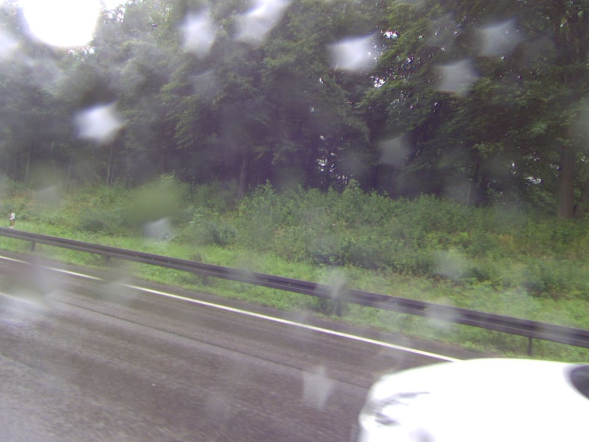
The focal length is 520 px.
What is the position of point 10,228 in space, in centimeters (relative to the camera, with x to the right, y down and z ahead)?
(-1200, 32, 2199)

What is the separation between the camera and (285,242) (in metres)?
16.2

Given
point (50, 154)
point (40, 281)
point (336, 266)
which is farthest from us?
point (50, 154)

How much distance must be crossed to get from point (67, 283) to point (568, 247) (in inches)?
547

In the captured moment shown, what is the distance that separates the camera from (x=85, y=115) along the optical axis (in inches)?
1151

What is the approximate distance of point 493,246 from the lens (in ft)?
50.2

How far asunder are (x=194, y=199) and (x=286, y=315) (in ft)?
43.2

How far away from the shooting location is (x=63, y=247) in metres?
18.9

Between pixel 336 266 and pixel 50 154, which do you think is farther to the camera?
pixel 50 154

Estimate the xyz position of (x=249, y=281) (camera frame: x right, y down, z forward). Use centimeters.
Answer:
(-112, 146, 1299)

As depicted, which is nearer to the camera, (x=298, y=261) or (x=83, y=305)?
(x=83, y=305)

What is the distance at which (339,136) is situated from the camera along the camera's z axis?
26.6m

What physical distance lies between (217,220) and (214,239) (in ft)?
6.55

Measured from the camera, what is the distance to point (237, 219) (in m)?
20.1

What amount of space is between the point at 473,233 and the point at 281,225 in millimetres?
6967

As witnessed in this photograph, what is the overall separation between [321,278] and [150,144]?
1503 centimetres

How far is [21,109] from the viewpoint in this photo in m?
29.0

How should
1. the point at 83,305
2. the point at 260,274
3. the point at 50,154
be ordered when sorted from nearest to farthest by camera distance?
the point at 83,305 → the point at 260,274 → the point at 50,154

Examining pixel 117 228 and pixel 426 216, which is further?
pixel 117 228

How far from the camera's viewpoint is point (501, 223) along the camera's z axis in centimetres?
1771

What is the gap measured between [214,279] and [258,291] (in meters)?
1.47

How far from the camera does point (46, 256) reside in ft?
55.8

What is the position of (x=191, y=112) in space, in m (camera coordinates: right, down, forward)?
(-4.11, -4.12, 20.80)
